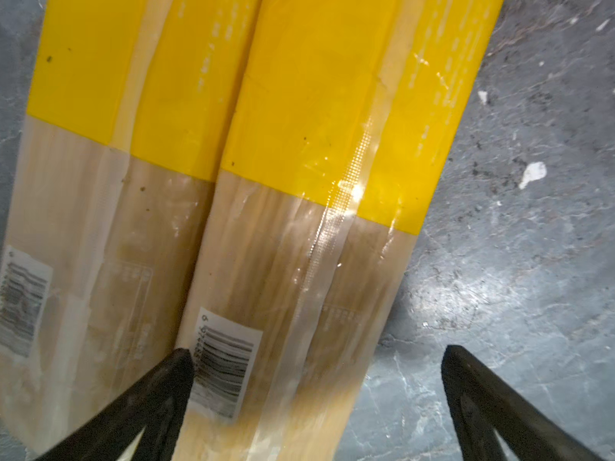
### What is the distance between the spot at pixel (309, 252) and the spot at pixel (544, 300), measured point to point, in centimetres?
11.3 cm.

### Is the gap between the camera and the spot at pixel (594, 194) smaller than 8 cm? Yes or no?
No.

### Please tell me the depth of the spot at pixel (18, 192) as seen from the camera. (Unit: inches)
4.0 in.

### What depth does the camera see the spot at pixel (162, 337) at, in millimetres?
102 mm.

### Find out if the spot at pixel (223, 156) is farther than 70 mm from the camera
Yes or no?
Yes.

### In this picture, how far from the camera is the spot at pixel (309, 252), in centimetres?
9.1 cm.

